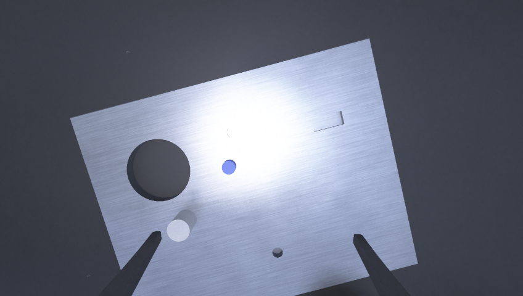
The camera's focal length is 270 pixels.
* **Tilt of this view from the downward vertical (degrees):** 6 degrees
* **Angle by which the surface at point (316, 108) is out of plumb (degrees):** 90 degrees
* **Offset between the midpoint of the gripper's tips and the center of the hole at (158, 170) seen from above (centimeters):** 7.1 cm
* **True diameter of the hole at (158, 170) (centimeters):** 4.4 cm
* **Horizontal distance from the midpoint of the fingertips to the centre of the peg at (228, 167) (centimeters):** 3.0 cm
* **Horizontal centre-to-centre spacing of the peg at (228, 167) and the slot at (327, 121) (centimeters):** 7.4 cm
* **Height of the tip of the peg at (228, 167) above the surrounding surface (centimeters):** 0.7 cm
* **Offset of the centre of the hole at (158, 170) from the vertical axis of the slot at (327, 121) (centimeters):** 12.1 cm
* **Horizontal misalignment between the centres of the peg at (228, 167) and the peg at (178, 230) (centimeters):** 4.9 cm
